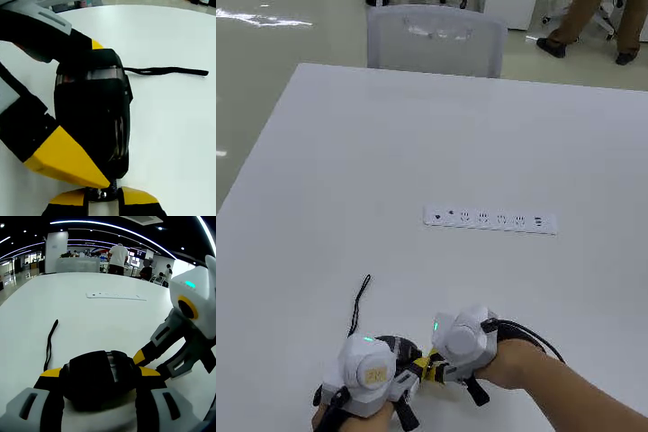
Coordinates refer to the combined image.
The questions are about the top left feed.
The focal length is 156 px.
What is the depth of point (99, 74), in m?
0.081
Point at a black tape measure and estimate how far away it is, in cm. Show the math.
Position in the image: (92, 110)
Opposite edges: (55, 114), (130, 114)
Apparent size = 130 − 55 = 75 px
Physical size ≈ 4.1 cm
Depth = focal length × physical size ÷ apparent size = 156 × 4.1 ÷ 75 = 8.5 cm
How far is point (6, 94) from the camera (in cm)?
6.1
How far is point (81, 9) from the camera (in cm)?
38.1
